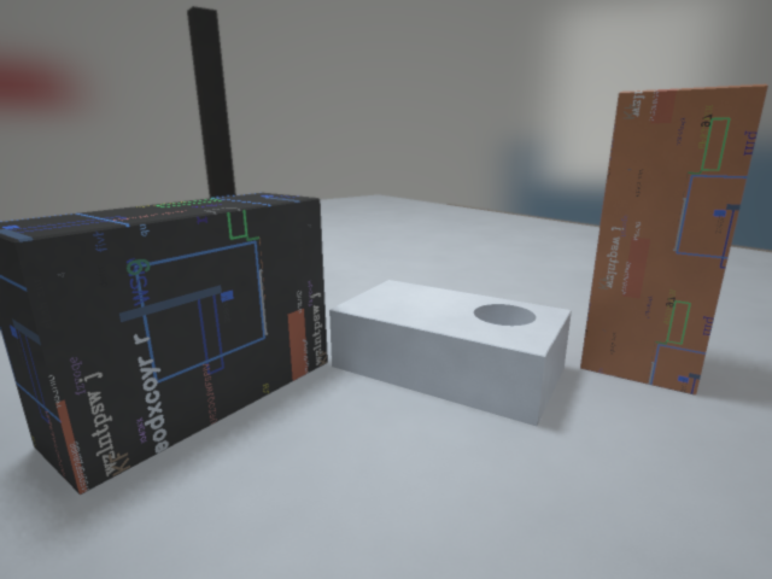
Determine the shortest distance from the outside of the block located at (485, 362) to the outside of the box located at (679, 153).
Roughly 0.9 centimeters
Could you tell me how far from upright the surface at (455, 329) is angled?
Roughly 89°
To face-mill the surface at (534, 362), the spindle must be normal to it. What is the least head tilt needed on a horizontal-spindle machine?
Roughly 0°
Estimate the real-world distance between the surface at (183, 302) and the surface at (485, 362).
Roughly 14.1 centimeters
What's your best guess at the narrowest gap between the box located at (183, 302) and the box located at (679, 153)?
Roughly 15.1 centimeters
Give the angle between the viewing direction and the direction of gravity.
Roughly 72°
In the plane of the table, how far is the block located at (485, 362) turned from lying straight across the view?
Roughly 30°
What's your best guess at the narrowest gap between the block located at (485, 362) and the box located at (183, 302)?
Roughly 0.5 centimeters
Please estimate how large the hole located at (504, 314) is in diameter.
Roughly 3.4 centimeters
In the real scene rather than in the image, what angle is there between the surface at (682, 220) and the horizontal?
Roughly 90°
